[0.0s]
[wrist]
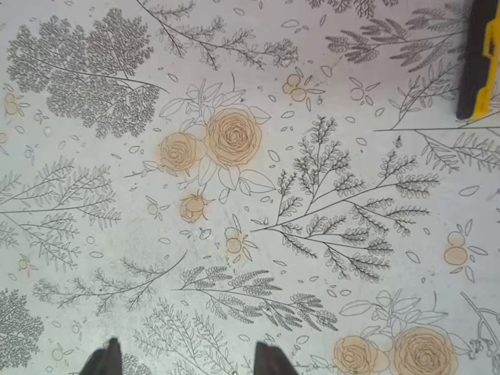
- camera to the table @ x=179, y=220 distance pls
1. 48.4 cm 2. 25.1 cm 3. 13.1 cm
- 2.
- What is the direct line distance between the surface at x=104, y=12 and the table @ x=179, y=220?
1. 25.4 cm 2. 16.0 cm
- 2.
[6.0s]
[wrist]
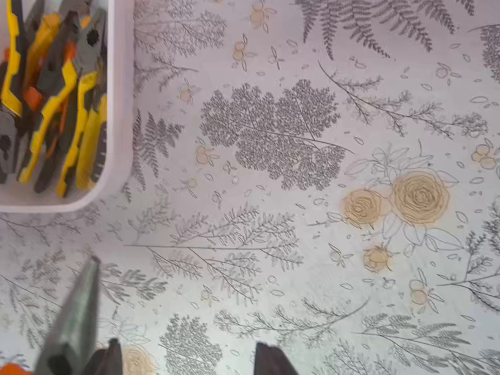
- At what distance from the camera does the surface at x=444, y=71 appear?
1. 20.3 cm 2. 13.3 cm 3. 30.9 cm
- 3.
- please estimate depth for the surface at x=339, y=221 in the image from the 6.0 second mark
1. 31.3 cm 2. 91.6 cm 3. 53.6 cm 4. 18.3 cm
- 1.
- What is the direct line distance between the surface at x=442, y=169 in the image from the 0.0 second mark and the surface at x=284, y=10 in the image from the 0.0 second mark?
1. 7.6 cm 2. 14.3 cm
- 2.
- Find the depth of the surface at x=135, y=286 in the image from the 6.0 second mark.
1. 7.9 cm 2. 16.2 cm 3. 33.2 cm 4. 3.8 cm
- 3.
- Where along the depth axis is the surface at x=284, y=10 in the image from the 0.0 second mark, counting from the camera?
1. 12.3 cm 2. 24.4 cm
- 2.
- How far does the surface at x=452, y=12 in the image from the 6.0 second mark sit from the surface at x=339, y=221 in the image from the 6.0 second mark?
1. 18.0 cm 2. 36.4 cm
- 1.
